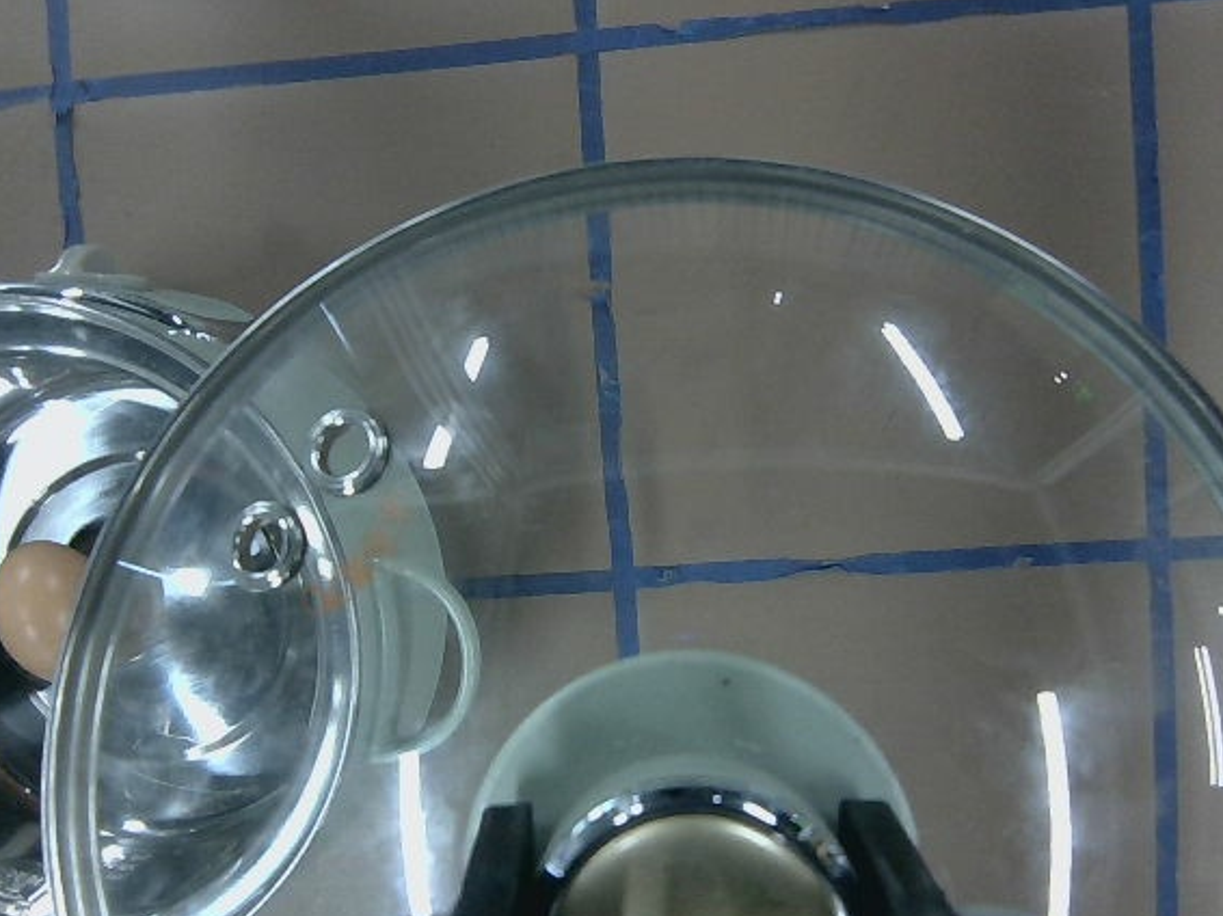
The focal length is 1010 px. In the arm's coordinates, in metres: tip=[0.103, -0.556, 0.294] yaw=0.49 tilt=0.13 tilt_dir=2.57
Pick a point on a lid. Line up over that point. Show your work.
Lid: at (781, 430)
Spot straight below the gripper: (683, 858)
Gap right in the picture ≈ 0.045 m
Gap up in the picture ≈ 0.087 m
Picture right, in the arm's axes = (cos(yaw), sin(yaw)) = (cos(0.49), sin(0.49)) = (0.882, 0.471)
Picture up, in the arm's axes = (-sin(yaw), cos(yaw)) = (-0.471, 0.882)
Move = gap right × picture right + gap up × picture up = 0.045 × (0.882, 0.471) + 0.087 × (-0.471, 0.882) = (-0.001, 0.098) m
Goal = tip + move = (0.103, -0.556) + (-0.001, 0.098) = (0.102, -0.458) m
Distance to move = √((-0.001)² + 0.098²) = 0.098 m
Lined up before the move (within 0.02 m)? 0.098 ≥ 0.02, so no
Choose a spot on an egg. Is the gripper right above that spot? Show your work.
Egg: at (35, 584)
Spot straight below the gripper: (683, 858)
Gap right in the picture ≈ -0.250 m
Gap up in the picture ≈ 0.031 m
Picture right, in the arm's axes = (cos(yaw), sin(yaw)) = (cos(0.49), sin(0.49)) = (0.882, 0.471)
Picture up, in the arm's axes = (-sin(yaw), cos(yaw)) = (-0.471, 0.882)
Move = gap right × picture right + gap up × picture up = -0.250 × (0.882, 0.471) + 0.031 × (-0.471, 0.882) = (-0.235, -0.090) m
Goal = tip + move = (0.103, -0.556) + (-0.235, -0.090) = (-0.132, -0.646) m
Distance to move = √((-0.235)² + (-0.090)²) = 0.252 m
Lined up (within 0.02 m)? 0.252 ≥ 0.02, so no
